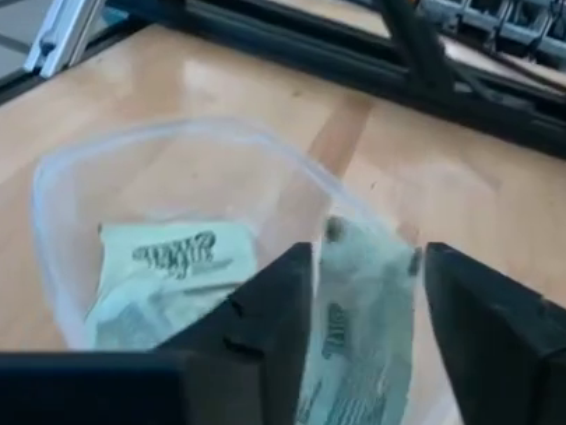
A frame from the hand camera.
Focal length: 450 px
What's the z-distance of the black frame rail located at (397, 67) from the camera (centimeters)?
33.1
Q: lateral offset of the black frame rail located at (397, 67) from the end effector's fingertips. (Unit: centimeters) Count right as positive.
+4.3
vertical offset, wrist-cam image, gripper line to the black frame rail located at (397, 67)
(Unit: centimeters) Use signs: + is up.
+1.9
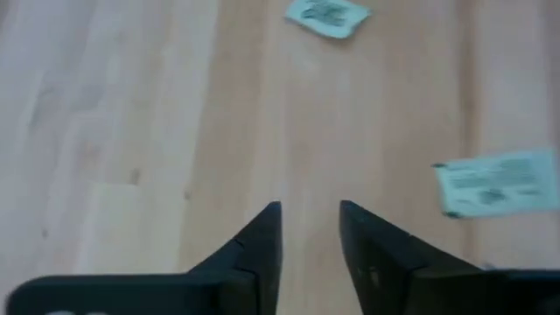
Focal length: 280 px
What's the z-distance of the green-and-white paper sachet located at (500, 185) from the camera (centimeters)?
16.7
Q: lateral offset of the green-and-white paper sachet located at (500, 185) from the end effector's fingertips. (Unit: centimeters) Positive means right.
+12.0
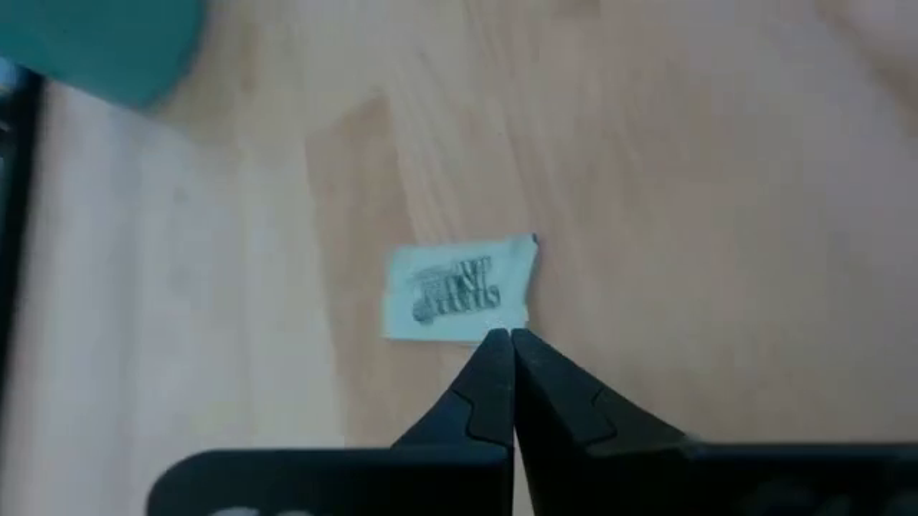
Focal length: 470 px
What's the z-distance of the teal mug located at (109, 45) from the camera (centimeters)?
27.1
Q: lateral offset of the green-and-white paper sachet located at (456, 287) from the end effector's fingertips. (Unit: centimeters) Count right as positive.
-1.2
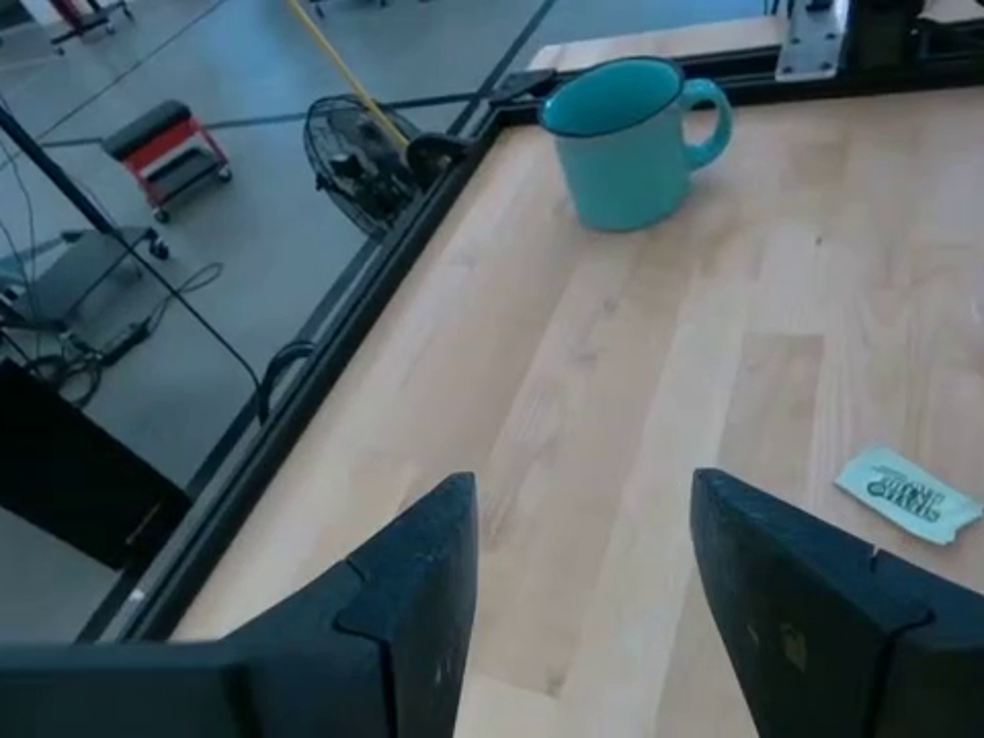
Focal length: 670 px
What's the z-distance of the teal mug located at (601, 152) from the camera (centimeters)?
49.2
Q: lateral offset of the teal mug located at (601, 152) from the end effector's fingertips. (Unit: centimeters) Count right as positive.
+5.0
